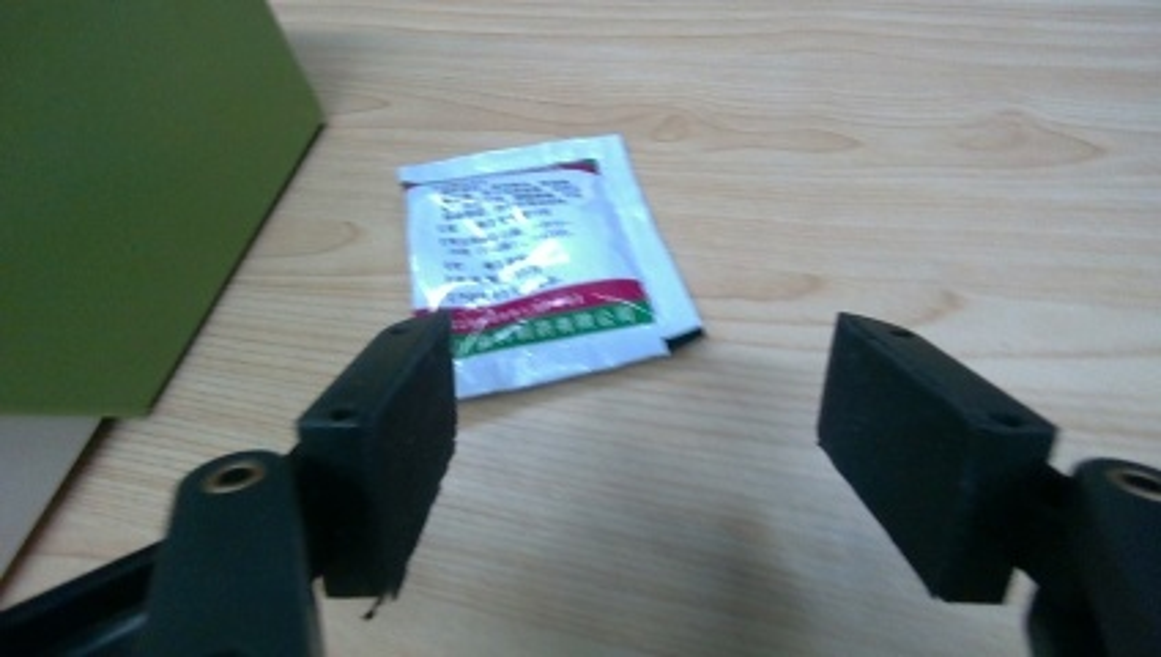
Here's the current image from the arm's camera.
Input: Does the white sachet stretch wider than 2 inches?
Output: yes
